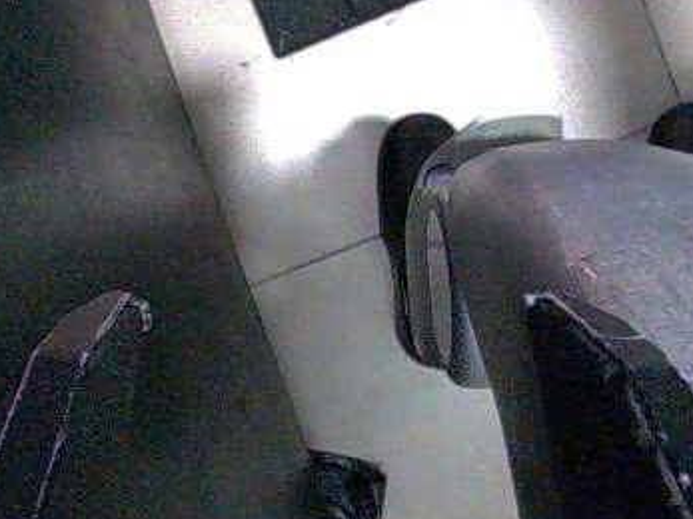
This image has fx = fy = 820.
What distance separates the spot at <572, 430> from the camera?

10 centimeters.

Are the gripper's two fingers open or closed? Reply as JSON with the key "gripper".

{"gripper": "open"}

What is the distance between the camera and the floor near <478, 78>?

65 centimeters or so.

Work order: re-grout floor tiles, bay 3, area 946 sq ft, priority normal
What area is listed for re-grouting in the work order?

The listed area is 946 sq ft.

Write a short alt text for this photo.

A grainy view looking down past two dark gripper fingers at a pale tiled floor.

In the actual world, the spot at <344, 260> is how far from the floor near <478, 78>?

~18 centimeters

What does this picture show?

It shows a light floor with a bright patch of glare, a dark surface on the left, and a rounded grey shape with a black edge on the right, seen from above.

